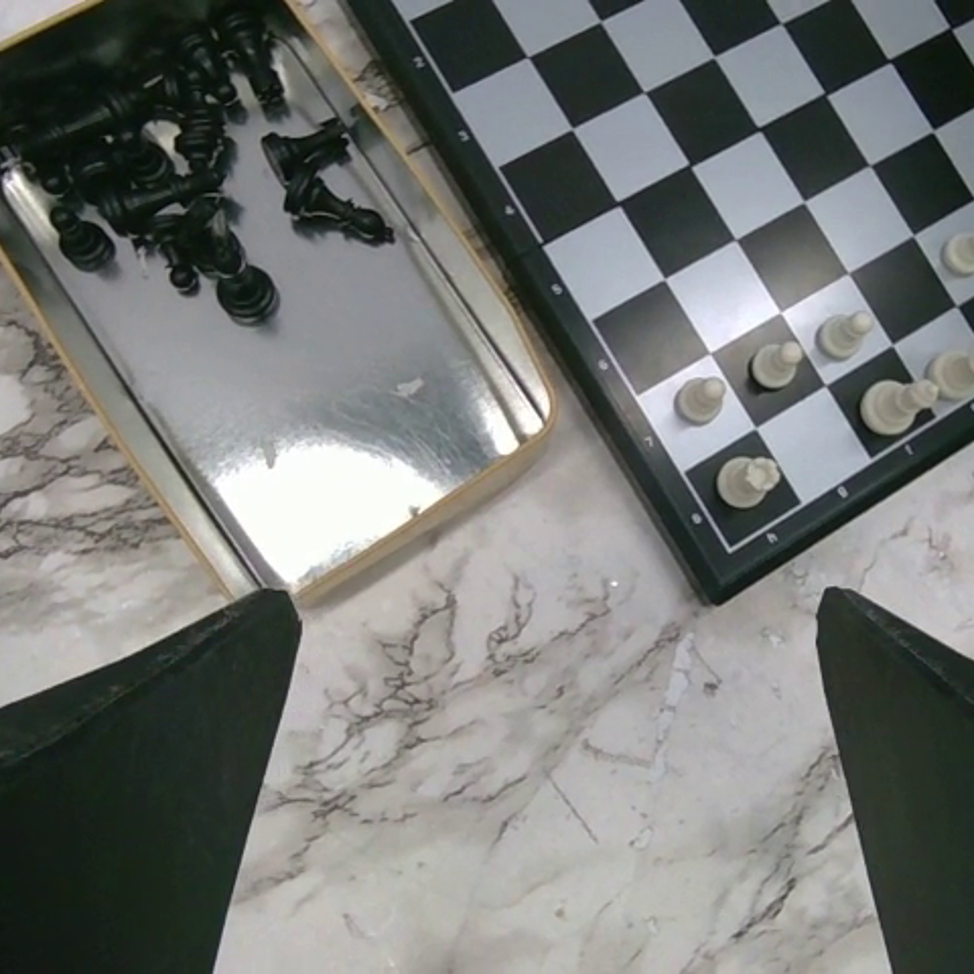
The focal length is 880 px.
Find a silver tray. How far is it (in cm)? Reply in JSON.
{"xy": [321, 427], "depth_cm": 30.8}
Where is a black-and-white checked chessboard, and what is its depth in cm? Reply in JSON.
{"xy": [729, 157], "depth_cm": 32.7}
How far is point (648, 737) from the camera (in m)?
0.32
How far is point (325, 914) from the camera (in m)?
0.29
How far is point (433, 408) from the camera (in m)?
0.32
